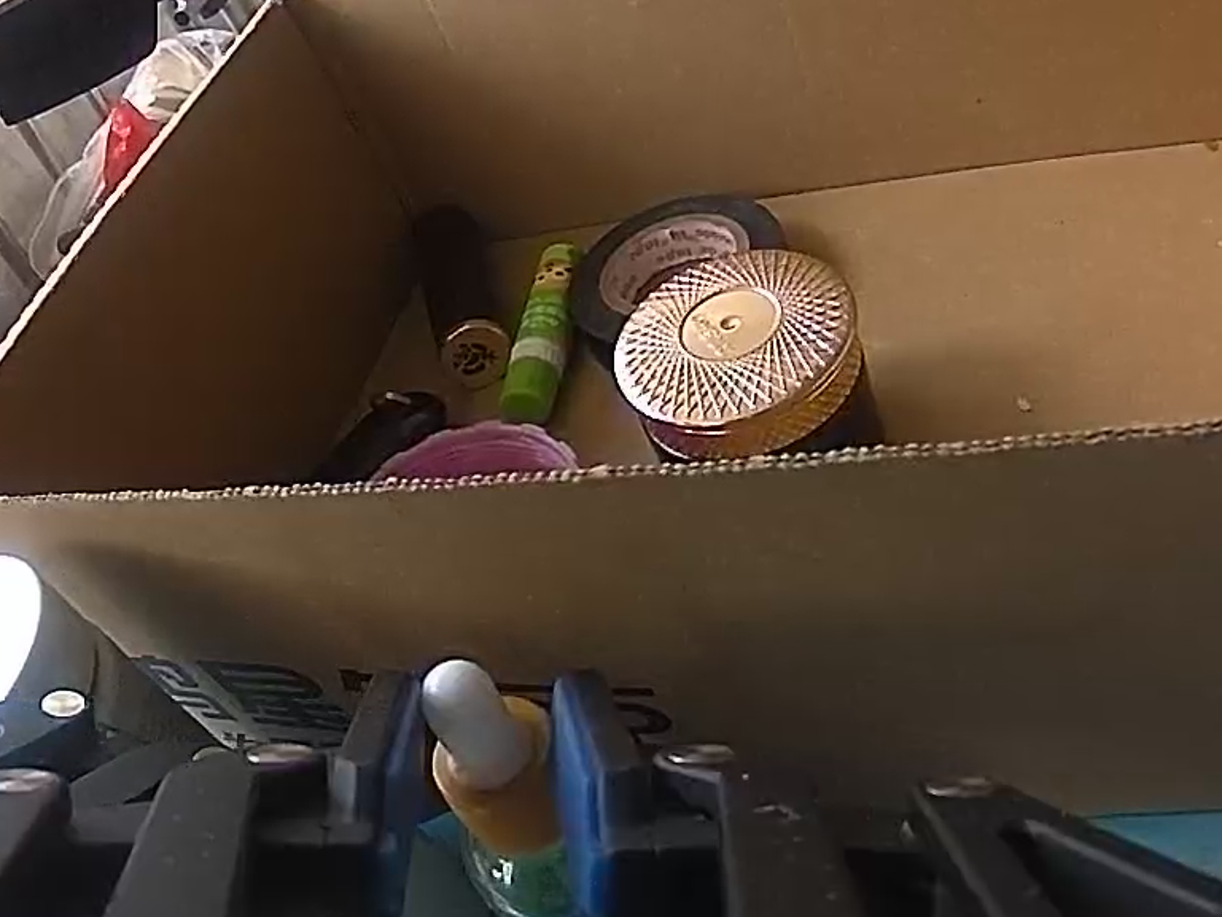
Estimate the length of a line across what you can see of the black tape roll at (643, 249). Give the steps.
Real size ≈ 6.5 cm
Edges: (572, 319), (752, 201)
Size in the image = √((752 − 572)² + (319 − 201)²) = 215 px
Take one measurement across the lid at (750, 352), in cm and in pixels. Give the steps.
Real size ≈ 5.6 cm
Edges: (618, 379), (857, 331)
Size in the image = √((857 − 618)² + (379 − 331)²) = 244 px
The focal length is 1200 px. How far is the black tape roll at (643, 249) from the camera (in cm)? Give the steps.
Depth = focal length × real size / size in the image = 1200 × 6.5 / 215 = 36.3 cm
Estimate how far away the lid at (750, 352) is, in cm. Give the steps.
Depth = focal length × real size / size in the image = 1200 × 5.6 / 244 = 27.5 cm
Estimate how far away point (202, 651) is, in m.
0.243
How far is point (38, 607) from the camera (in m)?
0.202
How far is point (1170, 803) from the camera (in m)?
0.188
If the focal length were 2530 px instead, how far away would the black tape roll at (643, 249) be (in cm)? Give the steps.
Depth = focal length × real size / size in the image = 2530 × 6.5 / 215 = 76.5 cm
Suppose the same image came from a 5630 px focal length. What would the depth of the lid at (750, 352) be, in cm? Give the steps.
Depth = focal length × real size / size in the image = 5630 × 5.6 / 244 = 129.2 cm
